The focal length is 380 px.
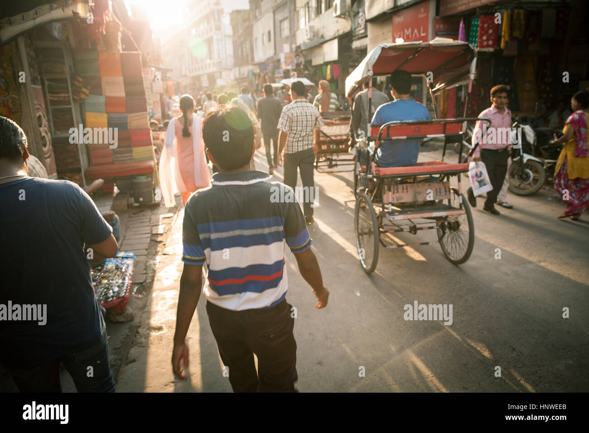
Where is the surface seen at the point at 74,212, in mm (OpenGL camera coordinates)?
(-1090, 19, -1895)

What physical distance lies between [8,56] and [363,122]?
547 centimetres

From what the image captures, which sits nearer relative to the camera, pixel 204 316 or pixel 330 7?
pixel 204 316

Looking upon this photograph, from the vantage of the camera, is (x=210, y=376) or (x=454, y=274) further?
(x=454, y=274)

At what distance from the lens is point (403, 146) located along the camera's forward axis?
15.5 feet

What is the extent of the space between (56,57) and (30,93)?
1591 mm

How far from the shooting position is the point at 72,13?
4461 mm

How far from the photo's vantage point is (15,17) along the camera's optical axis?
4094 millimetres

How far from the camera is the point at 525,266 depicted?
4.70 m

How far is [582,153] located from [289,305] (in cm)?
613

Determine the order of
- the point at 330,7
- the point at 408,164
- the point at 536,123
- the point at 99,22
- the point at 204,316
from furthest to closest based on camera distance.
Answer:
1. the point at 330,7
2. the point at 536,123
3. the point at 99,22
4. the point at 408,164
5. the point at 204,316

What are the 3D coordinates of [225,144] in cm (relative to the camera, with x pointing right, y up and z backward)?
(-32, 34, -178)

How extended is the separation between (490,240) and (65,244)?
17.7 ft

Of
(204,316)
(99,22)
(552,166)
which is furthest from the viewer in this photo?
(552,166)

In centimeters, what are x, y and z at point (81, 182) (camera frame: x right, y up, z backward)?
(-408, 65, -733)

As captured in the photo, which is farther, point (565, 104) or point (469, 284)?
point (565, 104)

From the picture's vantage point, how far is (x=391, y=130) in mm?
4371

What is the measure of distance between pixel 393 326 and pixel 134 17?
50.4 ft

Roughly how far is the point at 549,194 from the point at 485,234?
3000mm

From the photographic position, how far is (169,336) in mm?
3621

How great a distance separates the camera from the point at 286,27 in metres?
30.8

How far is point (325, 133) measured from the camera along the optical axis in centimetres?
878

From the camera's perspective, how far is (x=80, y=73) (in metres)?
7.99
